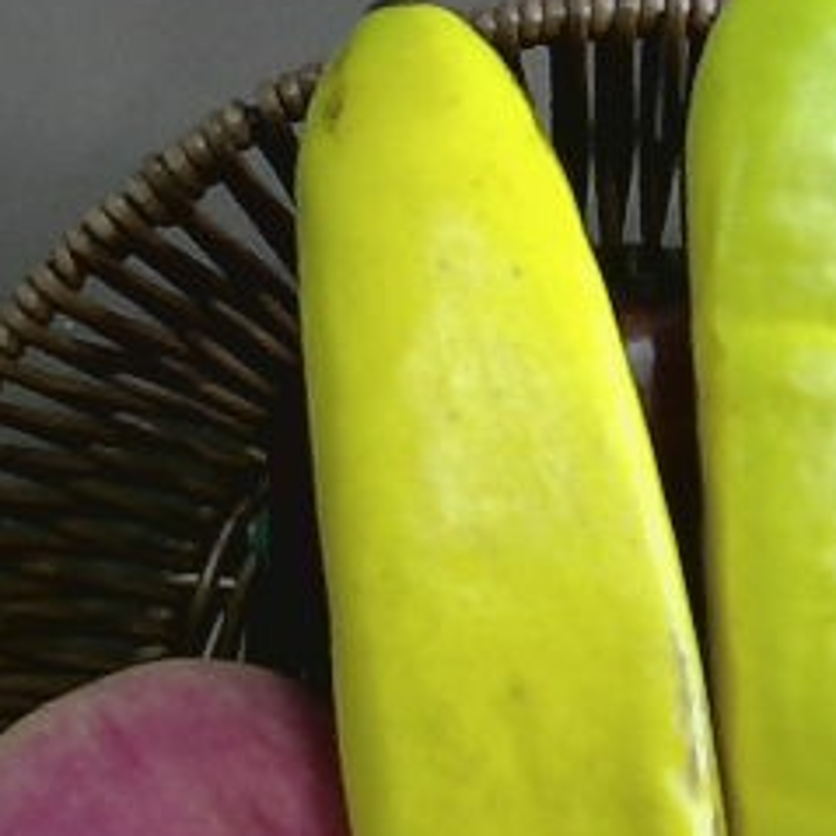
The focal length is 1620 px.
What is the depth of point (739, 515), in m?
0.165
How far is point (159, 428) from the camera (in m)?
0.248
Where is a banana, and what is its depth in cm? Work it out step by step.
Location: (508, 620)
Opposite edges: (332, 592), (672, 551)
Size in pixels = √((672 − 332)² + (592 − 551)²) = 342 px
Physical size ≈ 3.5 cm
Depth = focal length × physical size ÷ size in pixels = 1620 × 3.5 ÷ 342 = 16.6 cm
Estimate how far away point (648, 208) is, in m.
0.227
